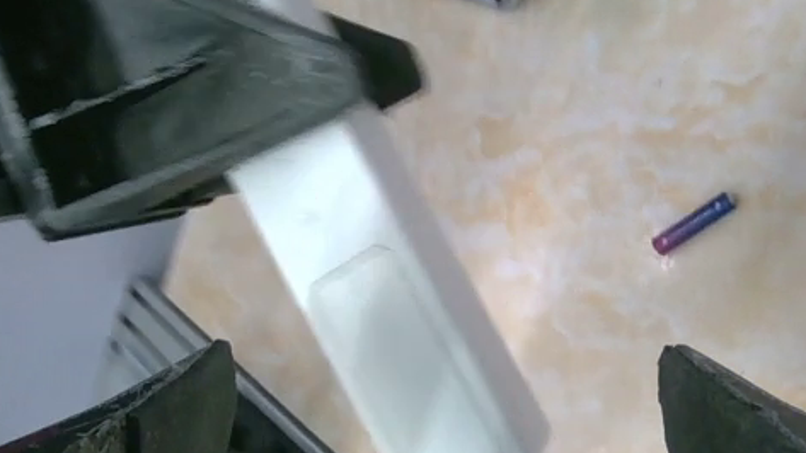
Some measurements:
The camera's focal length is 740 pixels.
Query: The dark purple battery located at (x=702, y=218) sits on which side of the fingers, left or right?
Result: right
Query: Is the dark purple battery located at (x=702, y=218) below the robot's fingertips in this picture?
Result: no
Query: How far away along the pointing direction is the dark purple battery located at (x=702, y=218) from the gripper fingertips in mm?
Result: 164 millimetres
